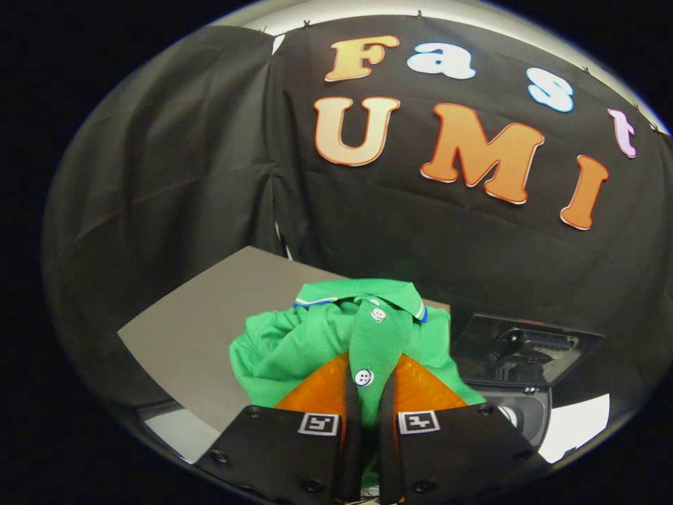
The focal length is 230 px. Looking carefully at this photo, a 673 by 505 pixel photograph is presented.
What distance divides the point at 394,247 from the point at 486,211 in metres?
0.396

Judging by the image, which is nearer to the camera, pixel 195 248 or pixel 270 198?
pixel 195 248

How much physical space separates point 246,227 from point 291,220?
21.6 centimetres

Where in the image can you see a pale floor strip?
(576, 421)

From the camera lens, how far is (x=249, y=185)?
2.809ft

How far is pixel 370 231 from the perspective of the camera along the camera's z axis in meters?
0.886

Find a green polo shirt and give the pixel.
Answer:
(330,333)

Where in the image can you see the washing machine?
[523, 413]

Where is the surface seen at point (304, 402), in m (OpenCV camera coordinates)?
(-0.017, 0.074, 0.076)

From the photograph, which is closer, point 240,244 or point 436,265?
point 436,265

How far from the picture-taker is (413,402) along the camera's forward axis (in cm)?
7.0

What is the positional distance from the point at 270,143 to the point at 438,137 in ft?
2.177

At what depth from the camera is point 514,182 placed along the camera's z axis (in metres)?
0.552

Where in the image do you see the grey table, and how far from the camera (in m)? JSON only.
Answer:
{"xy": [211, 322], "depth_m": 0.326}

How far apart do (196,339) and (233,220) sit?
0.689 meters

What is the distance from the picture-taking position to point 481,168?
0.587 meters

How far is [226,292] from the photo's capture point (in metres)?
0.402

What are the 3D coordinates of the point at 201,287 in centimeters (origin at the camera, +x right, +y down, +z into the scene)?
(-28.5, 7.9, 40.3)

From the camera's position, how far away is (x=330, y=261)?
1059mm

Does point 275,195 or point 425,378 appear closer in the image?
point 425,378

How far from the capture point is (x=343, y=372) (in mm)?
105
